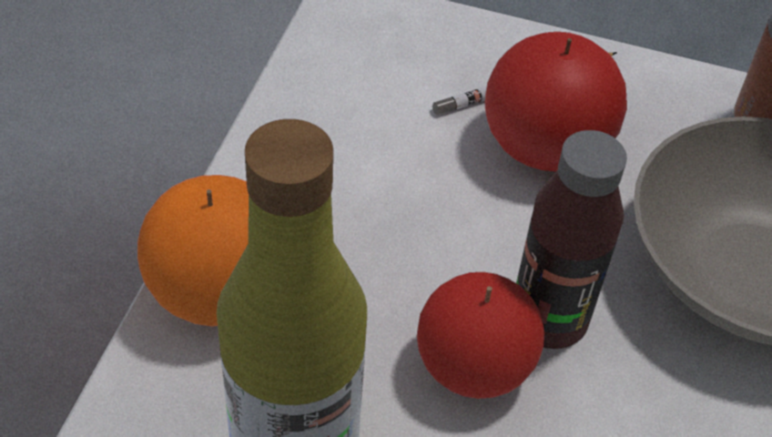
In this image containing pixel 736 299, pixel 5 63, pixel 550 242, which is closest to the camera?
pixel 550 242

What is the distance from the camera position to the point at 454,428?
58.7cm

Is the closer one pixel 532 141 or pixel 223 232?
pixel 223 232

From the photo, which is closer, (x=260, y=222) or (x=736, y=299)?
(x=260, y=222)

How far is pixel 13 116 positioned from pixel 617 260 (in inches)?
46.96

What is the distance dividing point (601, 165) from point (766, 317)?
0.17m

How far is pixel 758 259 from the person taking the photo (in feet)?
2.17

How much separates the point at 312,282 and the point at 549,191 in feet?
0.56

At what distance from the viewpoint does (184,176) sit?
158.5 cm

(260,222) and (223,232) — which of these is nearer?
(260,222)

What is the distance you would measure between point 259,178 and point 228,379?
0.396ft

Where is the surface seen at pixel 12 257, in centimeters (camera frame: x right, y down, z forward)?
(-47.8, 5.0, 148.2)

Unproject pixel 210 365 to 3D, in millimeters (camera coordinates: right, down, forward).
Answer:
(-91, 77, 604)

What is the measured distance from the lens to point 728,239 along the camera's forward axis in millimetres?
671

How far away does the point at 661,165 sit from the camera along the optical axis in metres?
0.66

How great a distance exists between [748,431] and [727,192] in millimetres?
155

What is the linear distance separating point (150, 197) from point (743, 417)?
3.574 ft

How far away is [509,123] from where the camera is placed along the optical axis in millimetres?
663

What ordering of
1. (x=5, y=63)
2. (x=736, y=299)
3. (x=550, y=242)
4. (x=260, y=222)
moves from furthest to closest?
(x=5, y=63) → (x=736, y=299) → (x=550, y=242) → (x=260, y=222)

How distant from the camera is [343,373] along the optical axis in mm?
458

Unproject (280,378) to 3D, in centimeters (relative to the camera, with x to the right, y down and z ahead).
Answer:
(-4.0, 6.1, 44.4)

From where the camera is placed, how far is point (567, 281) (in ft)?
1.89

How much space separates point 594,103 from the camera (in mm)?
650
